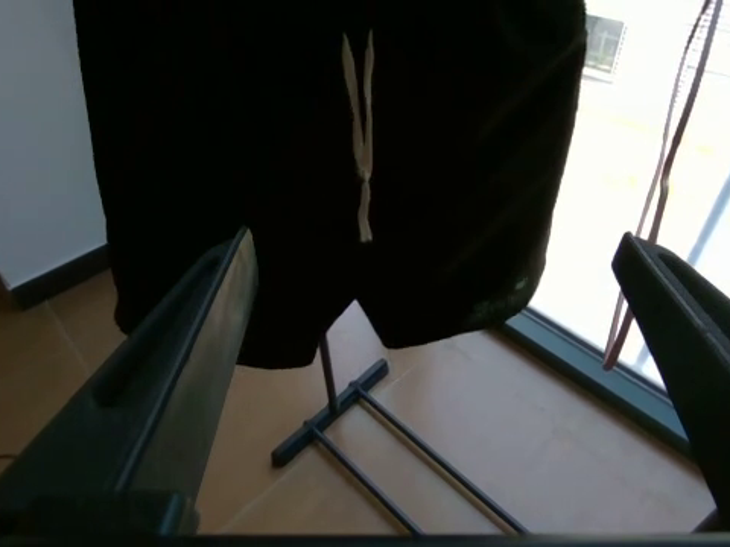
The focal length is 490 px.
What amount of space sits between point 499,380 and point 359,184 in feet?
3.395

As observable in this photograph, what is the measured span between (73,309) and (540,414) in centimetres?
156.0

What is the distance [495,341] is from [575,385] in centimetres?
26.2

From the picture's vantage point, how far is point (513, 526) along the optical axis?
1084 millimetres

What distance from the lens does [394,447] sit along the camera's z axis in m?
1.275

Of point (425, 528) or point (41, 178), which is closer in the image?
point (425, 528)

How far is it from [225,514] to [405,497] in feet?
1.438

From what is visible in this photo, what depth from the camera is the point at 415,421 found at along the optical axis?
132.0 cm

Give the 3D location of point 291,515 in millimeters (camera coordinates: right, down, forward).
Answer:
(-173, 583, 1189)

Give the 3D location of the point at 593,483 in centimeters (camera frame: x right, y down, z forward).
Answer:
(55.6, 51.0, 114.2)

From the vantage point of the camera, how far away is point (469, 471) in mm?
1201

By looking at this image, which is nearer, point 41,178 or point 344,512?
point 344,512

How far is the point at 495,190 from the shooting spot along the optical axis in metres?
0.527

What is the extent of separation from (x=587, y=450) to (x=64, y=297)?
1765mm

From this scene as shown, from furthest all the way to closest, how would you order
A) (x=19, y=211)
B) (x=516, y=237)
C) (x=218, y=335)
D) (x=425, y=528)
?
(x=19, y=211) > (x=425, y=528) > (x=516, y=237) > (x=218, y=335)

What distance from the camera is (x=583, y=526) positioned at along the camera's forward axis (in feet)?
3.524

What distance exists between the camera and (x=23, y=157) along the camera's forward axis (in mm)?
1615

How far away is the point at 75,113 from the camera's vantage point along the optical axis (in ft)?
5.383

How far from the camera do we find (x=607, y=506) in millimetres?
1098

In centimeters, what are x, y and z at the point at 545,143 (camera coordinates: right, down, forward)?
(19.3, -13.9, 50.9)

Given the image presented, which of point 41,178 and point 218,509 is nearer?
point 218,509

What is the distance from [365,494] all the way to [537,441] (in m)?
0.457

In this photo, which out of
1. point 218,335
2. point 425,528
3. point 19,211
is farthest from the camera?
point 19,211
